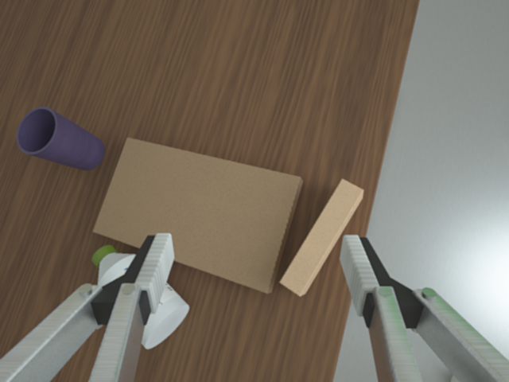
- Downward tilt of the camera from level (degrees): 70
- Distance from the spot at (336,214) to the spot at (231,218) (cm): 13.0
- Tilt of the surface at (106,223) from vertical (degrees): 90
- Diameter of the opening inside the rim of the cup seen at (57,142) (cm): 6.0
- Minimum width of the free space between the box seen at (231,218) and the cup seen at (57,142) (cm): 4.7
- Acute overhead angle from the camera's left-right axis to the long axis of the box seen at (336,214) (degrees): 57
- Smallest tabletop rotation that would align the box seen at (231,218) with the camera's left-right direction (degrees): 17
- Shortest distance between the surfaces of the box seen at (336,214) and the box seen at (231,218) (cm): 1.4
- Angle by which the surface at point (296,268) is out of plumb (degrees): 90
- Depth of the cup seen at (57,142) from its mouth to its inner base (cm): 8.9
